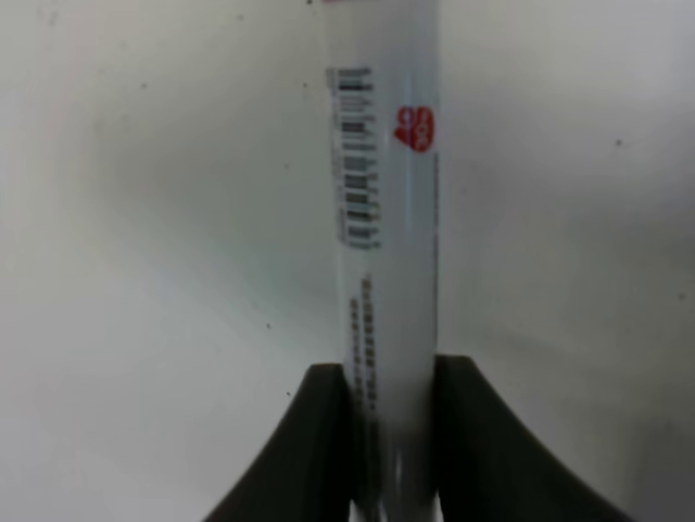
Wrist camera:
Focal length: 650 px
Prompt: What's the depth to the surface at x=593, y=289? Use a full sentence.
Response: Judging by eye, the surface at x=593, y=289 is 15 centimetres from the camera.

Prompt: What depth would a depth sensor at the camera report for the surface at x=23, y=352? Use a full sentence.
Response: The camera sees the surface at x=23, y=352 at a depth of 23 centimetres.

Prompt: What margin of depth does the surface at x=194, y=488 have over the surface at x=577, y=381? Use a full sentence.
Response: The additional distance from the camera to the surface at x=194, y=488, beyond the surface at x=577, y=381, is 5 centimetres.

Prompt: Tell me how far into the scene the surface at x=522, y=171 sits, measured from the camera. Use a full sentence.
Response: Seen from the camera, the surface at x=522, y=171 lies at a depth of 15 centimetres.

Prompt: Work out how far the surface at x=23, y=352 is from the surface at x=593, y=289. Use a full sentence.
Response: The surface at x=23, y=352 and the surface at x=593, y=289 are 19 centimetres apart.

Prompt: What is the depth value of the surface at x=652, y=203? Use a full sentence.
Response: From where the picture was taken, the surface at x=652, y=203 is about 14 centimetres away.

Prompt: Range to the surface at x=602, y=424? Use a full sentence.
Response: The surface at x=602, y=424 is at a depth of 15 centimetres.

Prompt: Estimate the true distance between the surface at x=522, y=171 and the surface at x=652, y=203. Use a full sentence.
Response: The surface at x=522, y=171 and the surface at x=652, y=203 are 3 centimetres apart.

